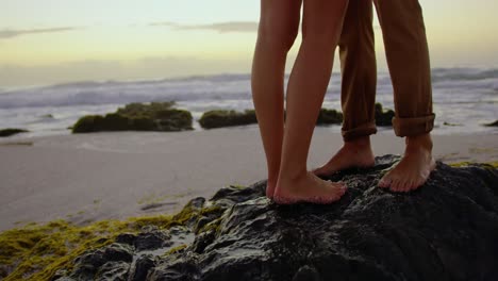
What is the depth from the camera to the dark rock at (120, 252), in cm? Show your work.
Opposite edges: (105, 251), (134, 254)
True size parallel to the image plane ≈ 15.9 cm
Apparent size = sqrt((134 - 105)^2 + (254 - 251)^2) = 29 px
Focal length ≈ 530 px
Depth = focal length * true size / apparent size = 530 * 15.9 / 29 = 290.6 cm
